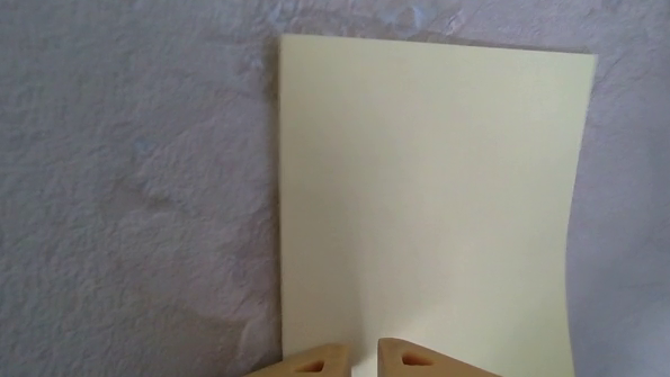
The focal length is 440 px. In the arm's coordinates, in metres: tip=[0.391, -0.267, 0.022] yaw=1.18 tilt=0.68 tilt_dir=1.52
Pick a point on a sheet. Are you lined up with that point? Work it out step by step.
Sheet: at (428, 190)
Going straight down, the gripper lands at: (356, 355)
Error right in the picture ~ 0.019 m
Error up in the picture ~ 0.035 m
Picture right, in the arm's axes = (cos(yaw), sin(yaw)) = (cos(1.18), sin(1.18)) = (0.381, 0.925)
Picture up, in the arm's axes = (-sin(yaw), cos(yaw)) = (-0.925, 0.381)
Move = error right * picture right + error up * picture up = 0.019 * (0.381, 0.925) + 0.035 * (-0.925, 0.381) = (-0.025, 0.031) m
Target = tip + move = (0.391, -0.267) + (-0.025, 0.031) = (0.366, -0.236) m
Distance to move = sqrt((-0.025)**2 + 0.031**2) = 0.040 m
Lined up (within 0.02 m)? 0.040 >= 0.02, so no
